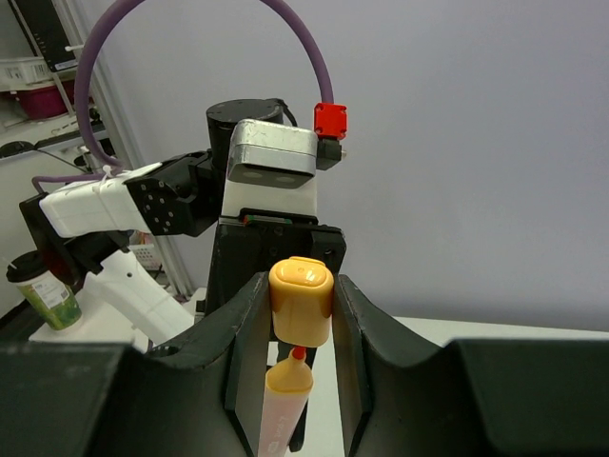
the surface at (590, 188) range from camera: 536 millimeters
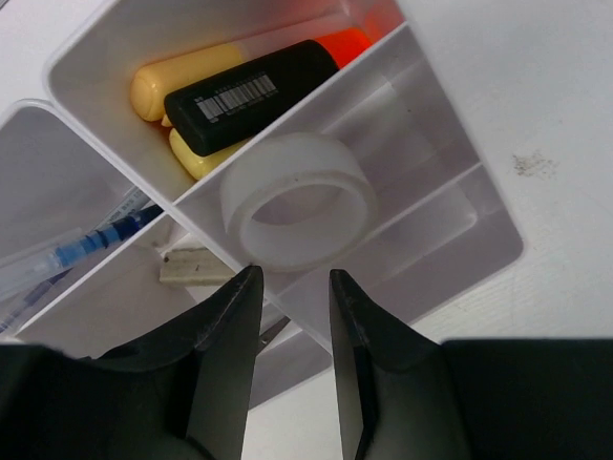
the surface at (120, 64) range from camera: 128 millimeters
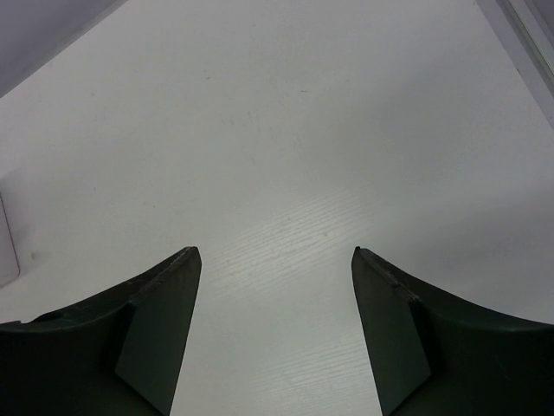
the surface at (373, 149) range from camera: 337 millimeters
